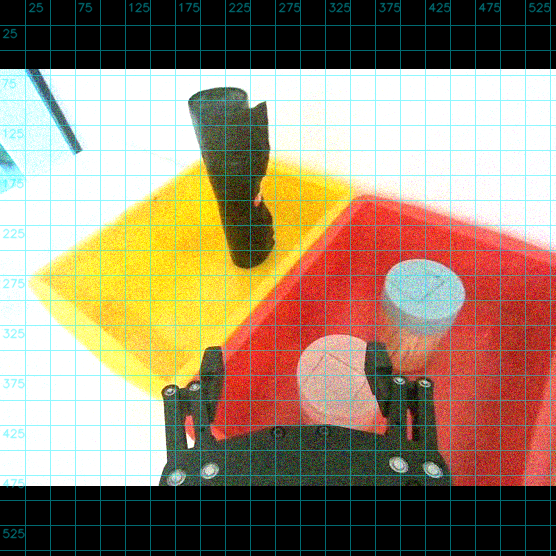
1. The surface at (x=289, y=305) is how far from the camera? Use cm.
26.3 centimetres
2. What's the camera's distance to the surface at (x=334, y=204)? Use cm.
35.1 centimetres
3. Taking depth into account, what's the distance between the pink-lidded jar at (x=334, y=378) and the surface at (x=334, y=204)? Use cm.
20.7 centimetres
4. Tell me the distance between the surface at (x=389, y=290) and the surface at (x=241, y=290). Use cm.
16.5 centimetres
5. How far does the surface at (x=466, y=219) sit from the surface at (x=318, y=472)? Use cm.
29.0 centimetres
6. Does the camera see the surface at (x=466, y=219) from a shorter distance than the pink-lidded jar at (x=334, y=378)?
no
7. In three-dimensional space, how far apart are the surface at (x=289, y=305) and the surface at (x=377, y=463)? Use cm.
16.9 centimetres
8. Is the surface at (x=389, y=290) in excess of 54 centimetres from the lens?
no
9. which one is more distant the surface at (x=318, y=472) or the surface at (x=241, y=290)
the surface at (x=241, y=290)
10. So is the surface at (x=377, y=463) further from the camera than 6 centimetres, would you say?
yes
